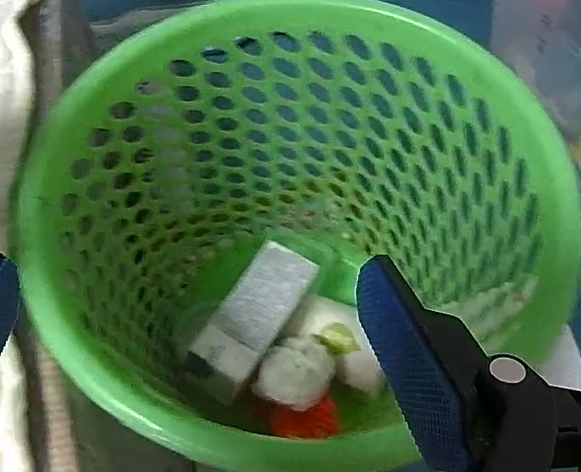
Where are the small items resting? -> At the bottom of a green plastic basket
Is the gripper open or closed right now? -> Open
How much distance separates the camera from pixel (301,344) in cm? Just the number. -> 34.7
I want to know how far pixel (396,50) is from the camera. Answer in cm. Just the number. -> 30.3
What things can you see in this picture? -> A green basket, a whitish box, a round white object, a white and yellow-green item, something red, and gripper fingers
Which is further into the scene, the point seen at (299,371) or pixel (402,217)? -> pixel (402,217)
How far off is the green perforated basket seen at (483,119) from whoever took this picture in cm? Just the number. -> 28.4
